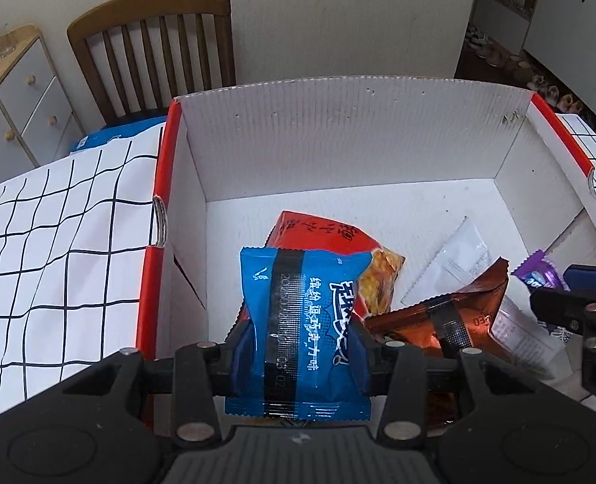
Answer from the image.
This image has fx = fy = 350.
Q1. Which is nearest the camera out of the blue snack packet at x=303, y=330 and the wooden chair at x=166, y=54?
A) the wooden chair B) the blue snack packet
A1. B

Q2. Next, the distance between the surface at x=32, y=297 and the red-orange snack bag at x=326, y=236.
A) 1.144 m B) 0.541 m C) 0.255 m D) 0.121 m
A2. C

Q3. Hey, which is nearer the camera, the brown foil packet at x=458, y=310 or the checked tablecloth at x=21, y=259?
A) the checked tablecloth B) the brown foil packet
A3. B

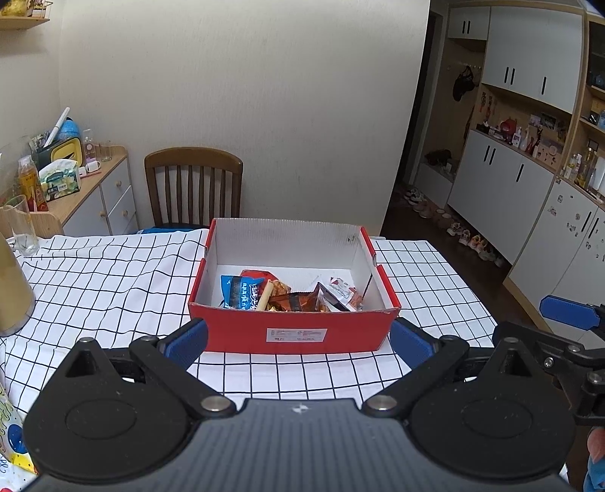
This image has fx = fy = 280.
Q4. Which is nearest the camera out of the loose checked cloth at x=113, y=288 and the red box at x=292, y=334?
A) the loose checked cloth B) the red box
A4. B

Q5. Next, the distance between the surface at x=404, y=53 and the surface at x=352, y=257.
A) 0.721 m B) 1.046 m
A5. B

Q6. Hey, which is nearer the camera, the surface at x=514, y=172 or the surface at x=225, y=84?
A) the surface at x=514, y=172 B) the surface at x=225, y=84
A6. B

